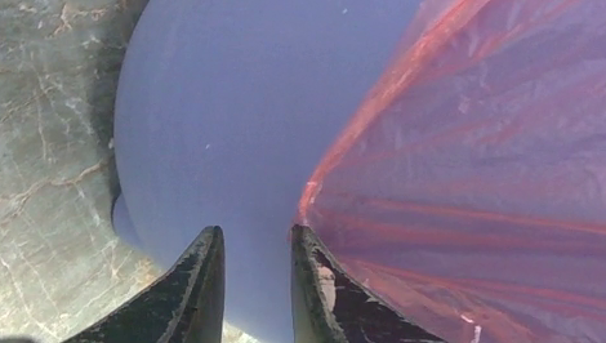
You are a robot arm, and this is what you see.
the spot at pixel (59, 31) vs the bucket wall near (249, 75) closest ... The bucket wall near (249, 75).
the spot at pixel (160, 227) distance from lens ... 207 mm.
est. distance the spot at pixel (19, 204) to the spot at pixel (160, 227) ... 67 mm.
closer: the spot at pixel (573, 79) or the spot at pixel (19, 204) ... The spot at pixel (573, 79).
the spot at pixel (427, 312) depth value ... 128 mm.
